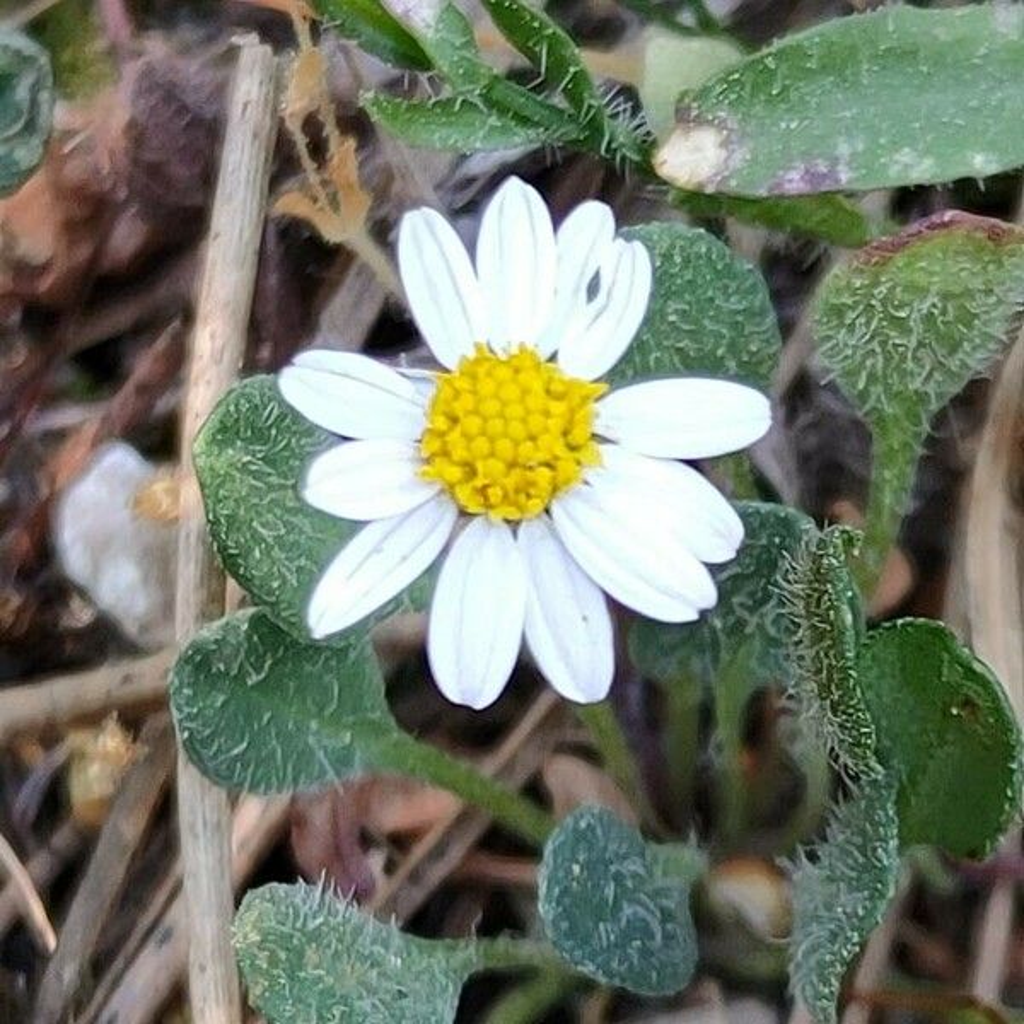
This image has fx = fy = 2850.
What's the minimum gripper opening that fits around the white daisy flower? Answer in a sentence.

To grasp the white daisy flower, the gripper must open about 1.4cm.

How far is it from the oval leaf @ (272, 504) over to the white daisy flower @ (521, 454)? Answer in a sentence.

The estimated distance from the white daisy flower @ (521, 454) to the oval leaf @ (272, 504) is 0.7cm.

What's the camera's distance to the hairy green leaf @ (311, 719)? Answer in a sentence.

From where the picture was taken, the hairy green leaf @ (311, 719) is about 8.7cm away.

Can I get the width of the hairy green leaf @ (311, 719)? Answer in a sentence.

The physical width of the hairy green leaf @ (311, 719) comes out to 0.5cm.

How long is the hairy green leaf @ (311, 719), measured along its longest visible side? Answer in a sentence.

The physical length of the hairy green leaf @ (311, 719) comes to roughly 1.2cm.

